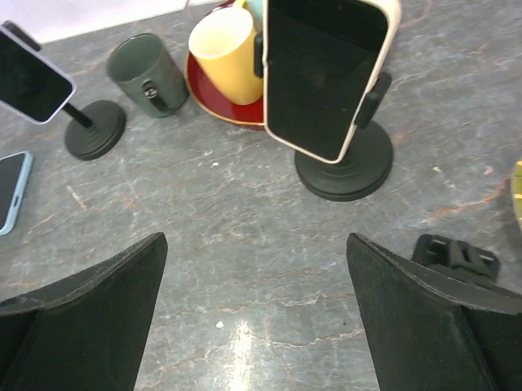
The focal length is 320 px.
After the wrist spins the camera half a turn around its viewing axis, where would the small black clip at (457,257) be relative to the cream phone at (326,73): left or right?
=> left
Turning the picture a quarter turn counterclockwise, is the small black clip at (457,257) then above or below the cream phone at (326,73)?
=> above
